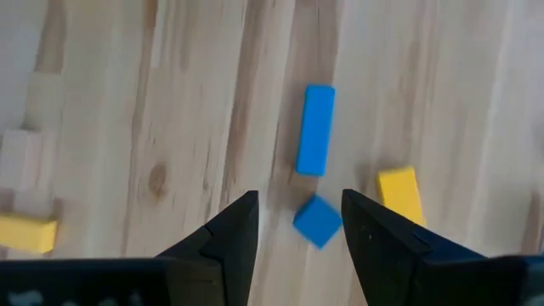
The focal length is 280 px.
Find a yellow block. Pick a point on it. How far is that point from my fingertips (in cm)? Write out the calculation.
Where the fingertips would meet: pixel (303, 200), depth ~ 10.9 cm
Yellow block: pixel (27, 234), depth ~ 26.5 cm
Forward = object depth - fingertip depth = 26.5 - 10.9 = 15.6 cm
Right of the fingertips ~ -25.2 cm
Down from the fingertips ~ 5.9 cm
Total distance = sqrt(forward**2 + right**2 + down**2) = sqrt(15.6**2 + (-25.2)**2 + 5.9**2) = 30.2 cm
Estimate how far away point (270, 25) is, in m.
0.251
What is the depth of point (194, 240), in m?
0.067
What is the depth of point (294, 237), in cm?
25.4
